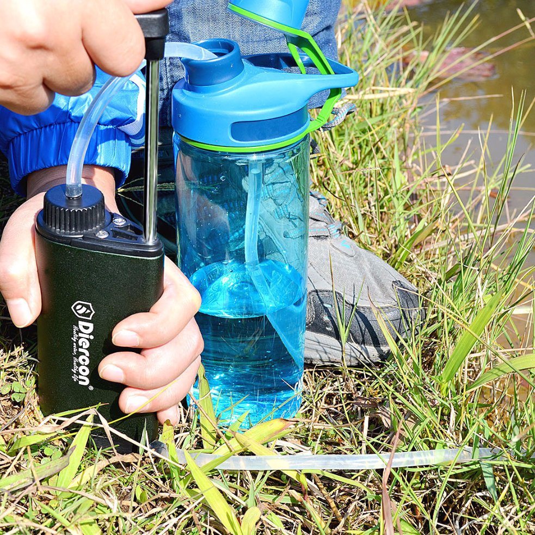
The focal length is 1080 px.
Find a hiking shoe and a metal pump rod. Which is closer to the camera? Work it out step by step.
Hiking shoe: at (324, 250), depth ≈ 79.2 cm
Metal pump rod: at (152, 125), depth ≈ 55.4 cm
Comparison: 55.4 < 79.2
Answer: metal pump rod
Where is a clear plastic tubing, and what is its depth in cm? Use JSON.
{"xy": [345, 461], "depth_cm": 62.0}
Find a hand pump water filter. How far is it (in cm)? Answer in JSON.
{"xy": [98, 264], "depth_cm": 57.6}
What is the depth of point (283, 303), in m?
0.698
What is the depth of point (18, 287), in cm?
60.8
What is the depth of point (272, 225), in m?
0.687
